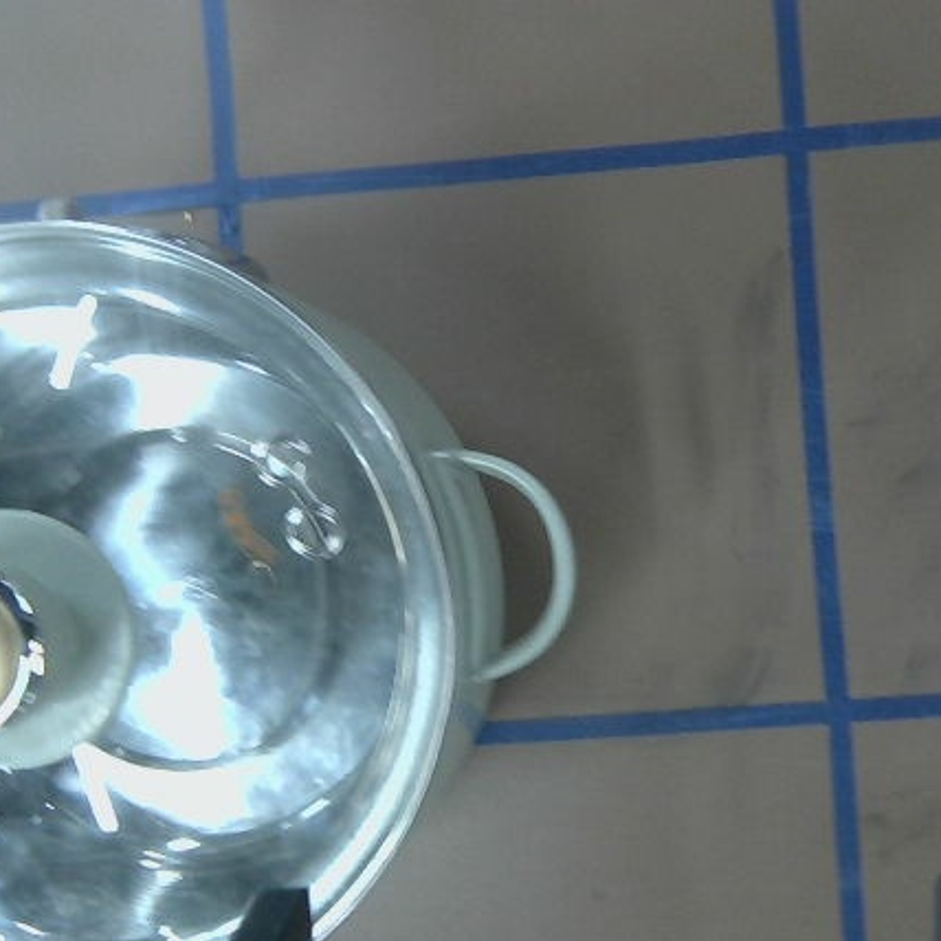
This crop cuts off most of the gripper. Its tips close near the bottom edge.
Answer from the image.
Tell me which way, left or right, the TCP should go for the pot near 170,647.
left
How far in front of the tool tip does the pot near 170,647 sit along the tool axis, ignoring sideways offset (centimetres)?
22.8
